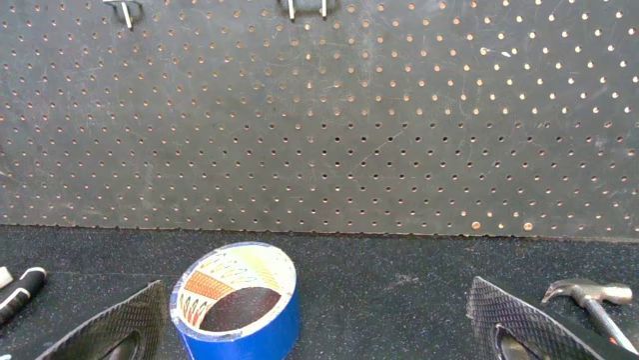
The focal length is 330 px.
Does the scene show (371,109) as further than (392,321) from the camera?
Yes

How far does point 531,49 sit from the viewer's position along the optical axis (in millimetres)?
277

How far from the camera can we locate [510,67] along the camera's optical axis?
0.929ft

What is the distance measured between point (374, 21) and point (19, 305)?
40.1cm

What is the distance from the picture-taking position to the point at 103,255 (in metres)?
0.34

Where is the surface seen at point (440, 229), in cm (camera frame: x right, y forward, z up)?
(12.9, 34.2, -4.8)

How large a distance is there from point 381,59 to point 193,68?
0.18 metres

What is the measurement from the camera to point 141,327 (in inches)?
3.26

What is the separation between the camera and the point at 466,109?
0.30 m

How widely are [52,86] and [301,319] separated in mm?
343

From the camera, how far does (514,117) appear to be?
0.30 m

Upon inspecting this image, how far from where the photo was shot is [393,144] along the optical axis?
0.32m

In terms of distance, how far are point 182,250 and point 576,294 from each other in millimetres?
366

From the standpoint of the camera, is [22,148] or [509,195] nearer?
[509,195]

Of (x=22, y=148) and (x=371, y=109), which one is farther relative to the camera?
(x=22, y=148)

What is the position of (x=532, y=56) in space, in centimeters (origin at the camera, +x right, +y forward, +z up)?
(18.5, 27.9, 10.9)

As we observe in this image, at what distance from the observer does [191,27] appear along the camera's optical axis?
301 millimetres

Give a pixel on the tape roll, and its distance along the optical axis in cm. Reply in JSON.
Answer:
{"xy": [237, 299], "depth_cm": 29.0}
